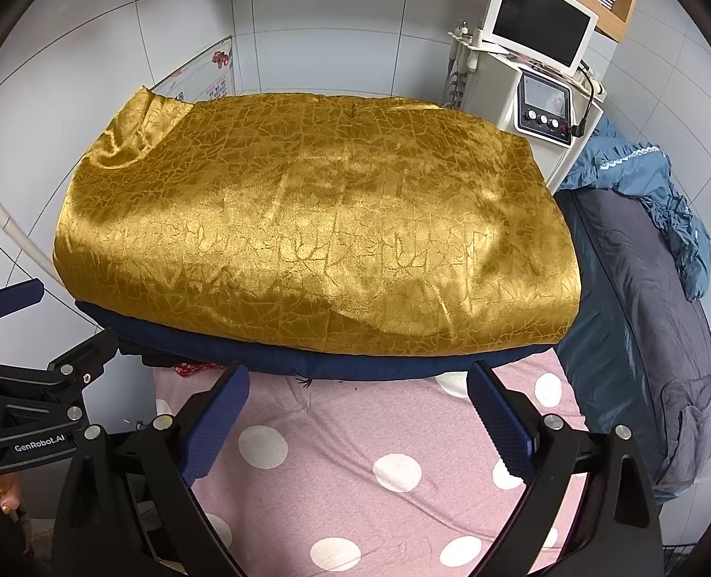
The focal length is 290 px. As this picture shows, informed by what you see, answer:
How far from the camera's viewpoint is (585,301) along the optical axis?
808 mm

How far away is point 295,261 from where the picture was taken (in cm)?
18.1

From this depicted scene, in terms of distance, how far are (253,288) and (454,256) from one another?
143mm

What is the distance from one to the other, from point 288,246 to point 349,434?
31.5 centimetres

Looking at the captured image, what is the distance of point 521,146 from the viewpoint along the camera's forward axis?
10.86 inches

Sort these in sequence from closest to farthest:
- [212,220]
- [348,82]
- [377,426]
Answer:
[212,220], [377,426], [348,82]

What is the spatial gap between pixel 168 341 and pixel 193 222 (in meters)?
0.11

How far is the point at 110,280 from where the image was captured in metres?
0.16

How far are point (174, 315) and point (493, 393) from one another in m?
0.20

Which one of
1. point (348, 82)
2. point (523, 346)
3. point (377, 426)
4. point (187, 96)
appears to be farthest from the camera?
point (348, 82)

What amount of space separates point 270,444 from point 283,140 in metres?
0.39

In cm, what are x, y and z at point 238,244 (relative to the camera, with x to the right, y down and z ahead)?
(-7.7, -2.9, 17.6)

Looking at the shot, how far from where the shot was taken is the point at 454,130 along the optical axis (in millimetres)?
250

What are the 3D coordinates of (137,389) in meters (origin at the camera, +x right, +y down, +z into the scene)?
(-0.677, 0.318, 0.653)

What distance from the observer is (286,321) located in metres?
0.19

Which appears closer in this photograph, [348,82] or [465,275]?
[465,275]

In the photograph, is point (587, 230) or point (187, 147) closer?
point (187, 147)

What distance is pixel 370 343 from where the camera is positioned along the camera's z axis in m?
0.21

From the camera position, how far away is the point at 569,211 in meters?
0.89

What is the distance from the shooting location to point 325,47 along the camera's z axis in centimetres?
83.8

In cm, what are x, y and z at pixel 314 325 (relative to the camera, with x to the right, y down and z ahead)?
(-2.8, 2.5, 19.1)

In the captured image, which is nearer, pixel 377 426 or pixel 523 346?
pixel 523 346

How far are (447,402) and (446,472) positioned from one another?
0.12m
